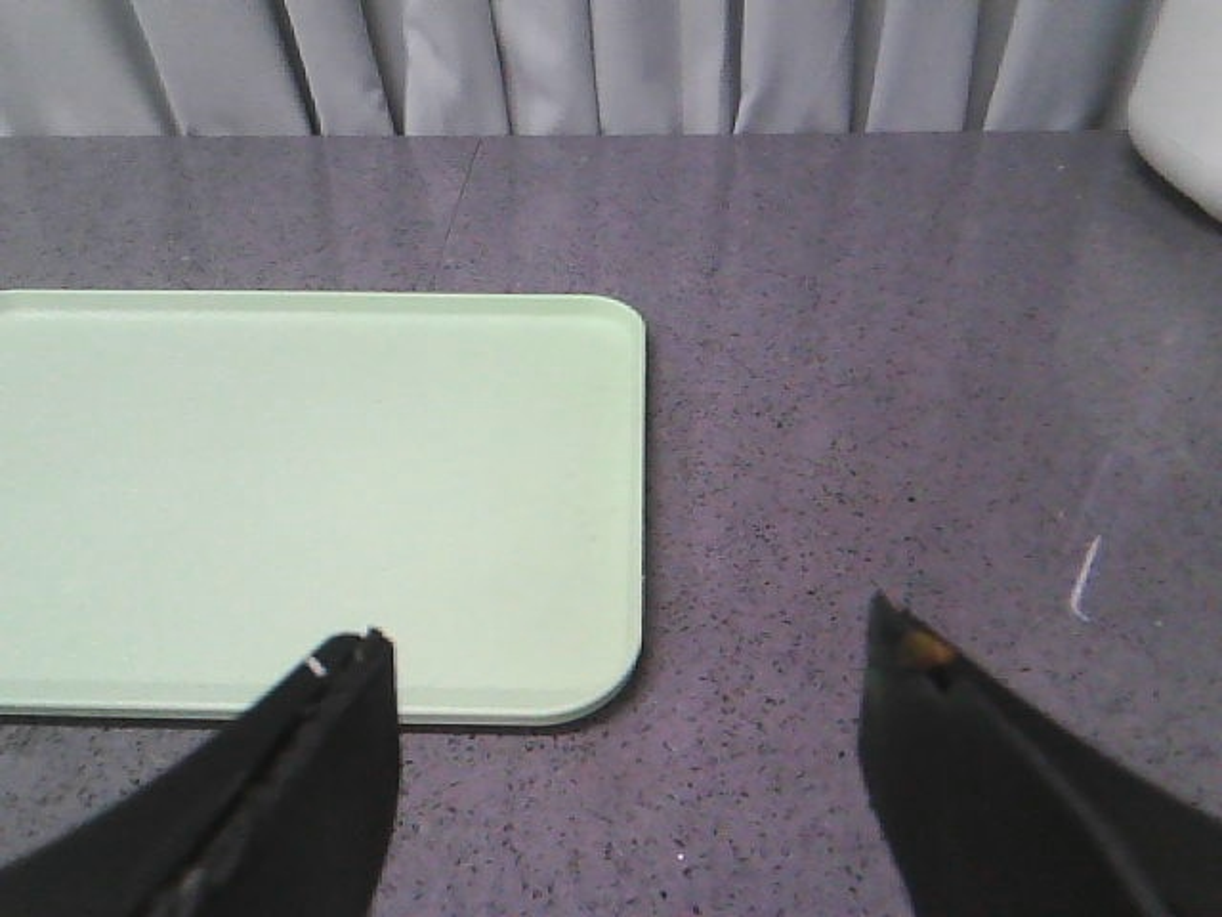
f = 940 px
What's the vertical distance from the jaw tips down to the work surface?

roughly 17.3 centimeters

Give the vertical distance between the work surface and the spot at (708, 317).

roughly 0.0 centimeters

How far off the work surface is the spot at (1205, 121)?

roughly 6.2 centimeters

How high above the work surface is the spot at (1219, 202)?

roughly 2.4 centimeters

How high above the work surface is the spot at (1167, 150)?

roughly 3.6 centimeters

